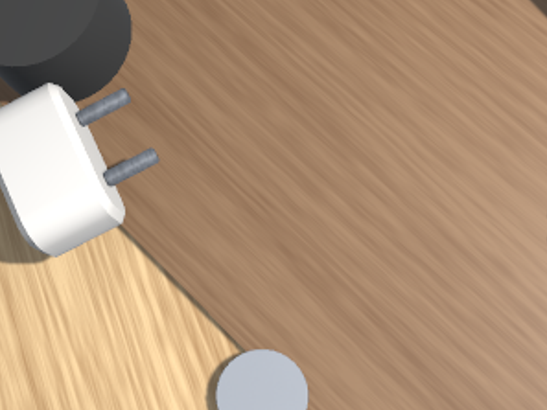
Question: How far off is the coin at (262, 396) from whoever took this picture? Answer in m. No need to be exact. Just the number.
Answer: 0.24

Question: How far off is the cap at (41, 8) from whoever took this picture? Answer in m. No need to be exact. Just the number.
Answer: 0.24

Question: How far off is the spot at (485, 311) from whoever took this picture? Answer in m. No need to be exact. Just the number.
Answer: 0.24

